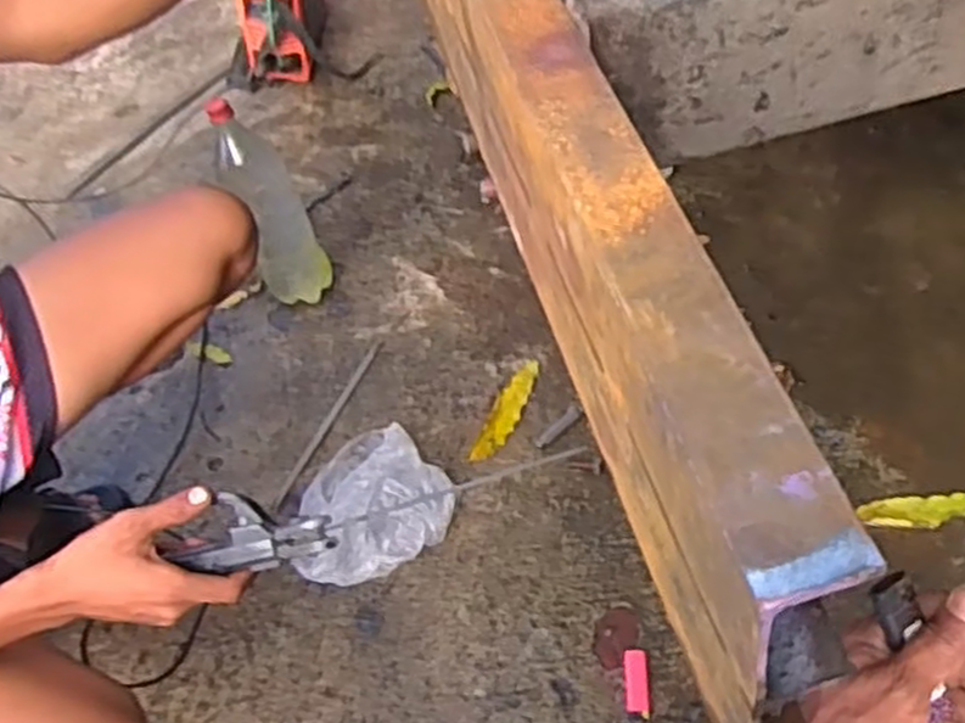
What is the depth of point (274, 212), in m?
1.243
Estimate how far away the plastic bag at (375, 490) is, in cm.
112.2
